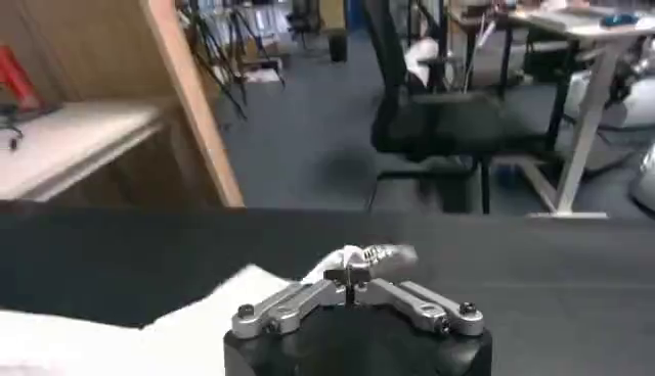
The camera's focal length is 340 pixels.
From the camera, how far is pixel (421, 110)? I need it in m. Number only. 1.28
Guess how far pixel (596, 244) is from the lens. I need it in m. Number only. 0.31
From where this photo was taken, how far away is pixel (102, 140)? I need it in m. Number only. 0.81
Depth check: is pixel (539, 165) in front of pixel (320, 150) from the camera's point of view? yes
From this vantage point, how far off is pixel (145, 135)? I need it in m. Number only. 0.94
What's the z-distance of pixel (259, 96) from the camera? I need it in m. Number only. 3.96
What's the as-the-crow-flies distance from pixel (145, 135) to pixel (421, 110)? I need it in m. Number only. 0.95
